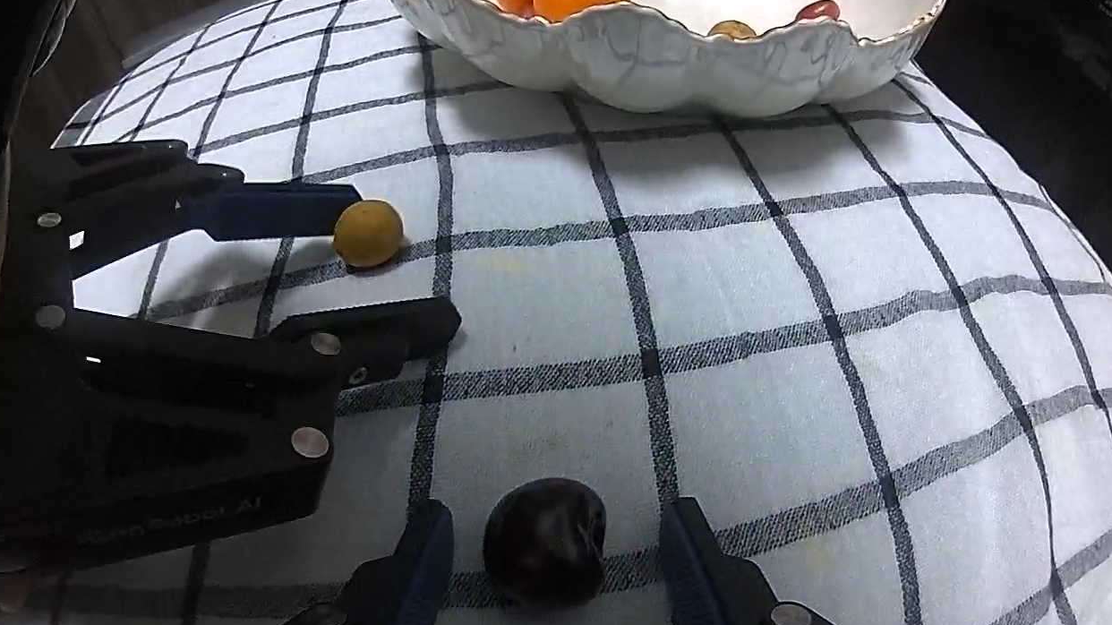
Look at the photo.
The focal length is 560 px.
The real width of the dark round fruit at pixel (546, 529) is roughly 25 mm.
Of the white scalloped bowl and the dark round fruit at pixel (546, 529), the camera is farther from the white scalloped bowl.
